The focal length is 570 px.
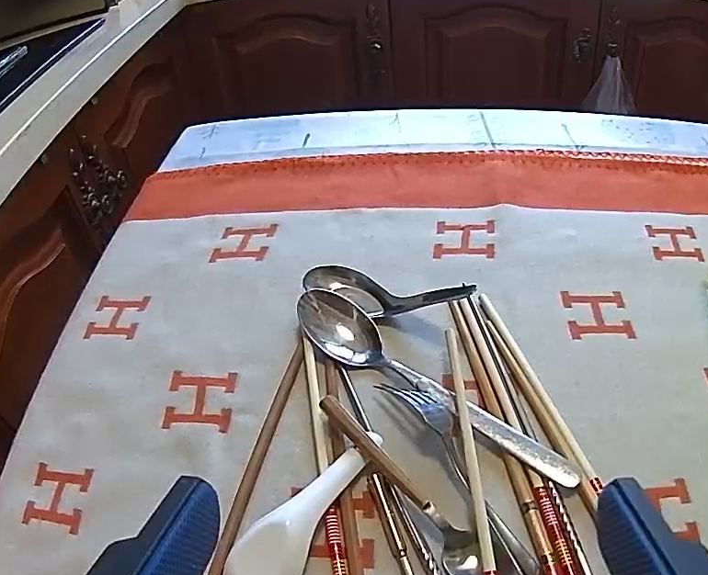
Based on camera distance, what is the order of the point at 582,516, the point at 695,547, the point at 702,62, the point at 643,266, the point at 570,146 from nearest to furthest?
the point at 695,547 < the point at 582,516 < the point at 643,266 < the point at 570,146 < the point at 702,62

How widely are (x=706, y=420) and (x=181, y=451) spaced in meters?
0.320

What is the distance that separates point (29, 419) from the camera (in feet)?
1.132

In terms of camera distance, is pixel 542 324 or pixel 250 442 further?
pixel 542 324

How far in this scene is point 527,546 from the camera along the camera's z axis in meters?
0.255

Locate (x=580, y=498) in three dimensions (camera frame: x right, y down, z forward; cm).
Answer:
(11.9, 11.2, 26.8)

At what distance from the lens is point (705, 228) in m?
0.417

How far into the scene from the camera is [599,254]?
403 millimetres

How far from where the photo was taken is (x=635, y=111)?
0.951 meters

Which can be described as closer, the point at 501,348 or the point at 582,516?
the point at 582,516

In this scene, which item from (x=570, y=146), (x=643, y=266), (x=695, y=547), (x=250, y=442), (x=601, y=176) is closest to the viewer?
(x=695, y=547)

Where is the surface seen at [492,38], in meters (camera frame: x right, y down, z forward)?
(0.230, -0.438, 0.895)

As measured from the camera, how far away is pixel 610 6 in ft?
2.707

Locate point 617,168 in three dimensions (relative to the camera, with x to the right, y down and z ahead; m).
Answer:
(0.247, -0.117, 0.487)

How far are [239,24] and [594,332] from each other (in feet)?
2.695

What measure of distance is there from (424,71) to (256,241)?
0.632 m

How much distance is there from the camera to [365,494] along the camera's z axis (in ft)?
0.946

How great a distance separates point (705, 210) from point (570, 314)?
20.3 centimetres

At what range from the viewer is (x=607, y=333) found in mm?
348

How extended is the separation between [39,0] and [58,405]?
2.612 feet

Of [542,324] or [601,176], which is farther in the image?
[601,176]

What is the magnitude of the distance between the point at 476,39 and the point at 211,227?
25.97 inches

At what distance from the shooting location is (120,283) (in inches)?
17.17
